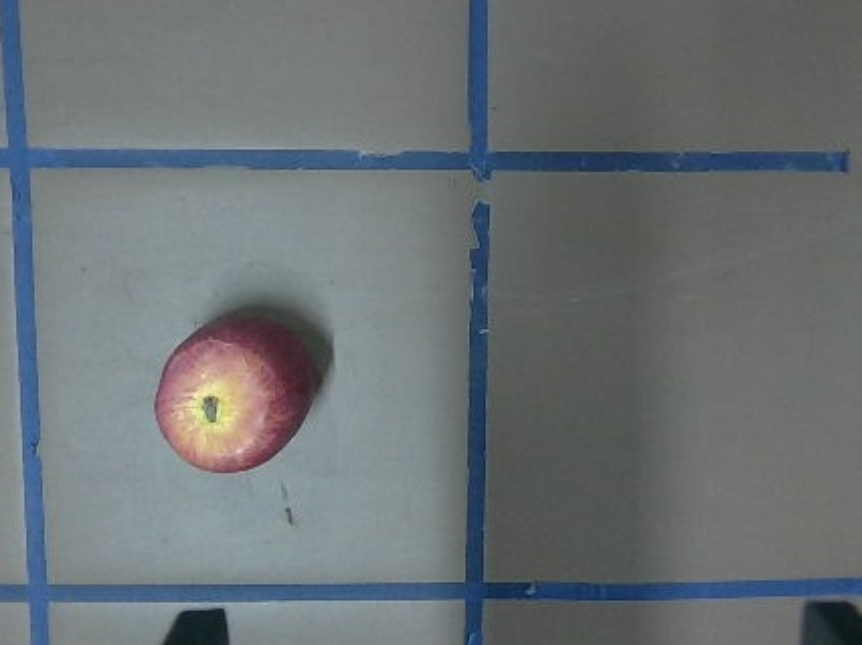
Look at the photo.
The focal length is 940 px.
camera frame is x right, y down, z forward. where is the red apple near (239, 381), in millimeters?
(-93, 43, 443)

